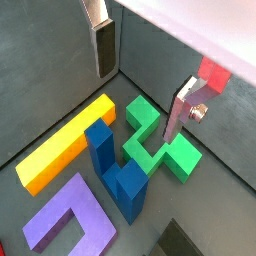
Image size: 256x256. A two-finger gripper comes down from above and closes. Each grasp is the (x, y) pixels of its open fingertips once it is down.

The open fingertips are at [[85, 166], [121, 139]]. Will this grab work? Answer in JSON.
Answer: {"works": true}

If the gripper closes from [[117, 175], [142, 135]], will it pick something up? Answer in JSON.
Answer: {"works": false, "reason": "finger_hits_object"}

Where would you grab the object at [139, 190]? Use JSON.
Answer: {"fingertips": [[87, 169], [123, 143]]}

